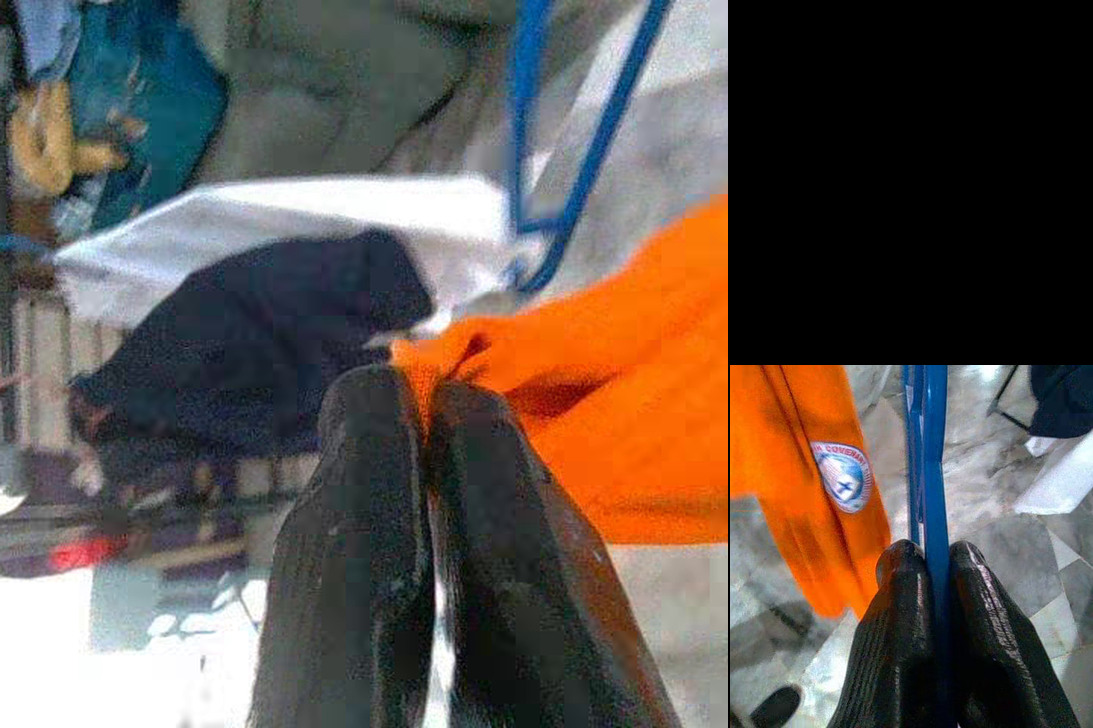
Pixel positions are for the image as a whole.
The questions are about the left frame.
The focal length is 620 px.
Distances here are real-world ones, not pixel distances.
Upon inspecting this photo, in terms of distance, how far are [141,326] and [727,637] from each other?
0.815 metres

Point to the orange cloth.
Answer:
[691,408]

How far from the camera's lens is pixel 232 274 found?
637 mm

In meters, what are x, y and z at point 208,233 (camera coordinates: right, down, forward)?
(-0.173, -0.144, 0.680)

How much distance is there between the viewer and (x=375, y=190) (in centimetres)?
70.4

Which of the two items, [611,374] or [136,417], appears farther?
[136,417]

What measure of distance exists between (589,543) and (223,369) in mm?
632

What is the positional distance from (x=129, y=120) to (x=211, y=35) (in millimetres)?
262

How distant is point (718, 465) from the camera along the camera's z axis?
10.8 cm

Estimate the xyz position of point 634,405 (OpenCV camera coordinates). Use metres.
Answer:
(0.049, 0.008, 0.109)

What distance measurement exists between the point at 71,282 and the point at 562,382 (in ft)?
2.419

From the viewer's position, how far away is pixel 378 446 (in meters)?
0.071

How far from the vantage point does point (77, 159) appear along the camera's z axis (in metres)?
1.187

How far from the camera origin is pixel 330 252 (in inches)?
26.15

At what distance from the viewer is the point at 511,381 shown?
0.344 ft

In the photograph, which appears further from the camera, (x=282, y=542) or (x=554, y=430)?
(x=554, y=430)

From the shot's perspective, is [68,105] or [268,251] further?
[68,105]

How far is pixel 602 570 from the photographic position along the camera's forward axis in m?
0.063
